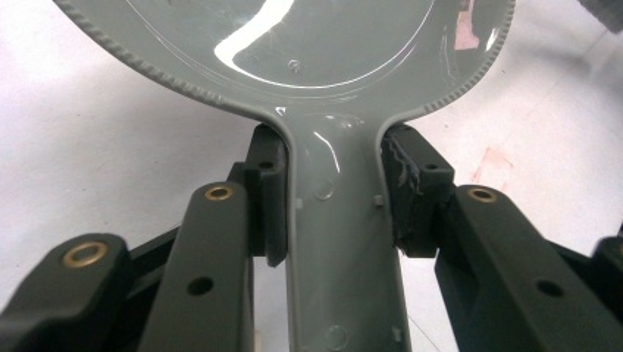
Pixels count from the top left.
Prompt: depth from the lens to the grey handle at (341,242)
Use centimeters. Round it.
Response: 9

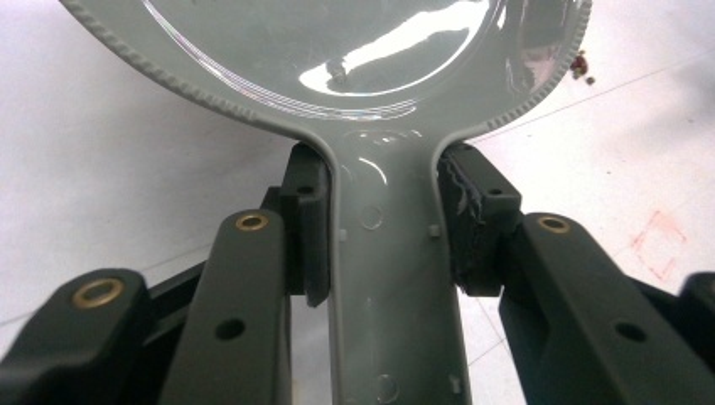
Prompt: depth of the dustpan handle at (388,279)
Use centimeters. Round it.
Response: 9

